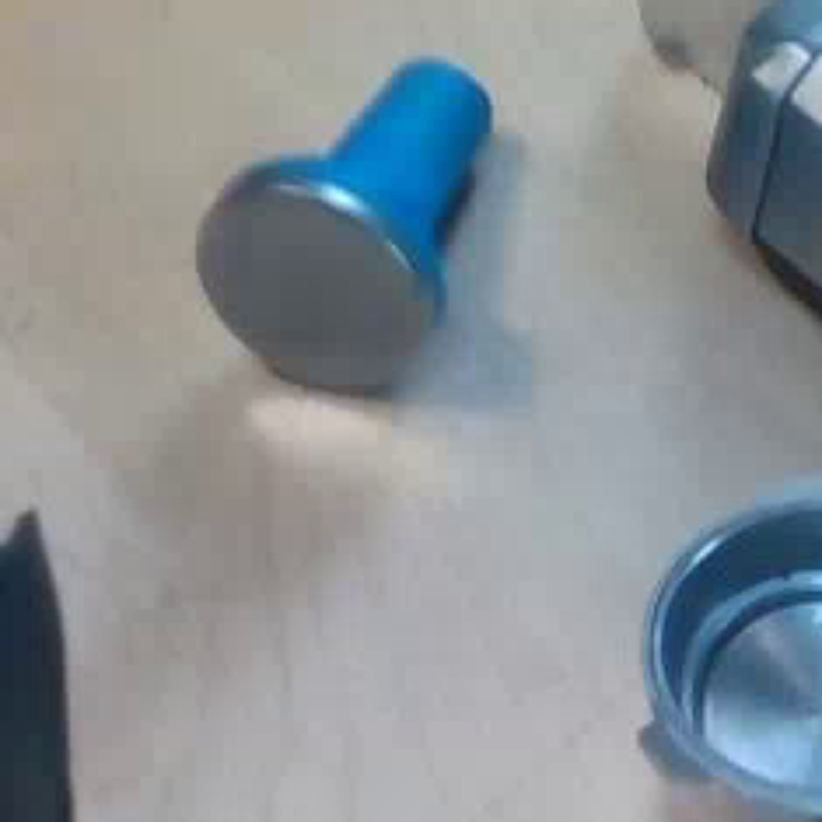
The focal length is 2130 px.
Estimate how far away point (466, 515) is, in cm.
41.4
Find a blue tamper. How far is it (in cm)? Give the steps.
Location: (316, 246)
Endpoints: (293, 380), (361, 112)
Apparent size = sqrt((361 - 293)^2 + (380 - 112)^2) = 276 px
Real size ≈ 5.7 cm
Distance = focal length * real size / apparent size = 2130 * 5.7 / 276 = 44.0 cm
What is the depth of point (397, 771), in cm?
38.0
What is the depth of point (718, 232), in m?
0.46
